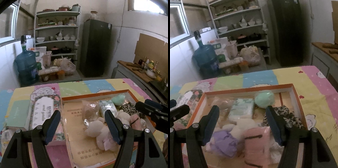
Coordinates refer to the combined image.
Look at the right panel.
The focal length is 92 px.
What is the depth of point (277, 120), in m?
0.081
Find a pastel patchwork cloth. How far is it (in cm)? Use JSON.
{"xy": [318, 94], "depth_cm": 21.1}
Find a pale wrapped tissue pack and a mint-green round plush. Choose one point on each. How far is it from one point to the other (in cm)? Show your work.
Pale wrapped tissue pack: pixel (242, 109), depth ~ 21.9 cm
Mint-green round plush: pixel (264, 99), depth ~ 20.6 cm
Gap in the image plane ~ 5.7 cm
Depth gap = 21.9 - 20.6 = 1.3 cm
Distance = sqrt(gap in the image plane**2 + depth gap**2) = sqrt(5.7**2 + 1.3**2) = 5.8 cm
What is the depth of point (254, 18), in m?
1.581
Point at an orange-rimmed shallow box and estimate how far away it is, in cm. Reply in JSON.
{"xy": [297, 99], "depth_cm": 20.2}
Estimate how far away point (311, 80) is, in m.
0.270
